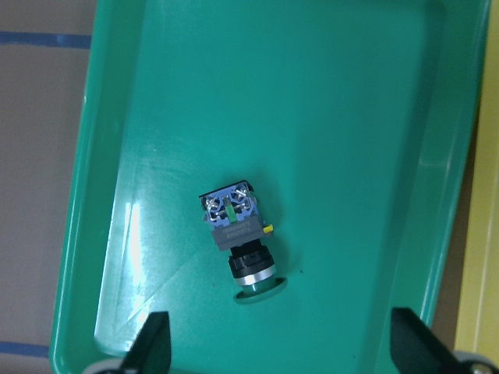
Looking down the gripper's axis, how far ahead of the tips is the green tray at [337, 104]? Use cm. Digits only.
10.6
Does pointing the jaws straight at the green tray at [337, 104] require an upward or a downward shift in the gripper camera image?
up
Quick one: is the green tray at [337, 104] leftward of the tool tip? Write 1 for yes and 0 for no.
0
